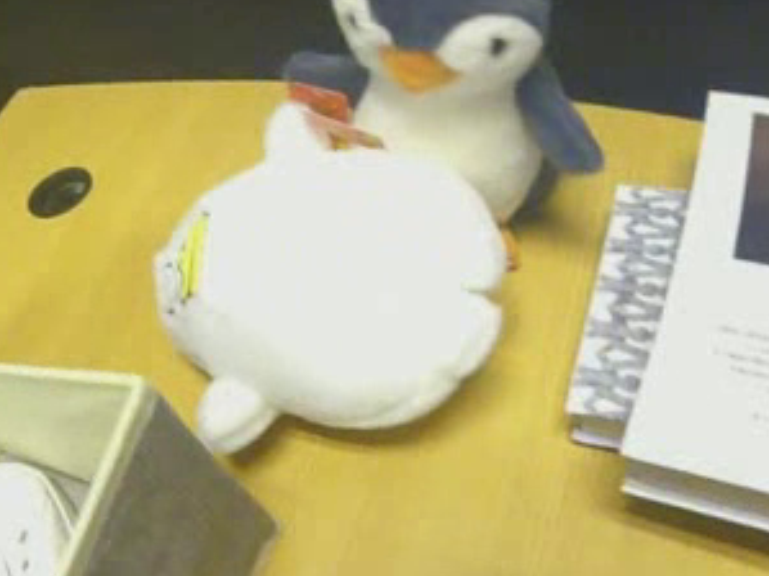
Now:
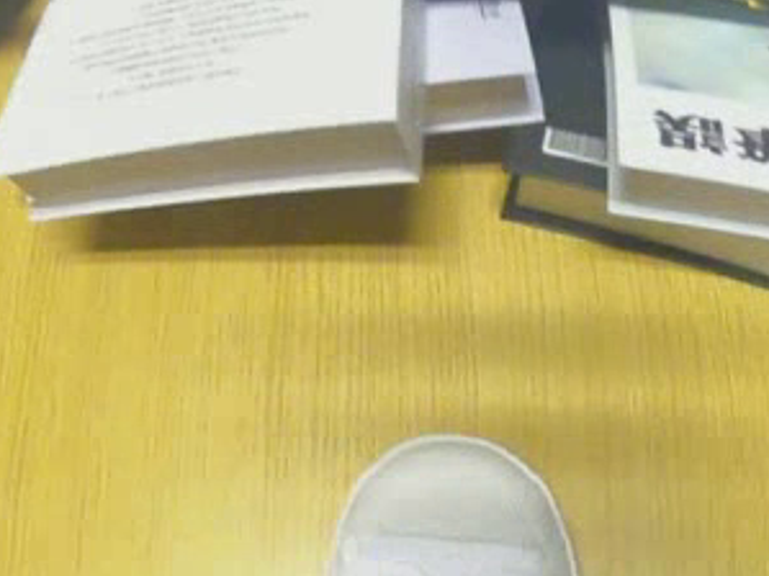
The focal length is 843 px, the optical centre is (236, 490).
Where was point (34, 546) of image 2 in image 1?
out of view
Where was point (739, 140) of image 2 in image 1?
out of view
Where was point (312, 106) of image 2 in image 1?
out of view
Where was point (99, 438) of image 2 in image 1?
out of view
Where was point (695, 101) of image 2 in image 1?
out of view
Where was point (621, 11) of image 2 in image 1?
out of view
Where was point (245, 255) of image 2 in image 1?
out of view
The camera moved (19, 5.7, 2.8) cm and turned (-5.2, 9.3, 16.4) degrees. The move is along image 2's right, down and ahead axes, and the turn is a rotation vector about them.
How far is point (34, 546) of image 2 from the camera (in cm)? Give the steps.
Same point in image 1: out of view, so can't triangulate
Estimated depth ≈ 35.2 cm
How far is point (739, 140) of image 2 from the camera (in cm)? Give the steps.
Same point in image 1: out of view, so can't triangulate
Estimated depth ≈ 22.8 cm
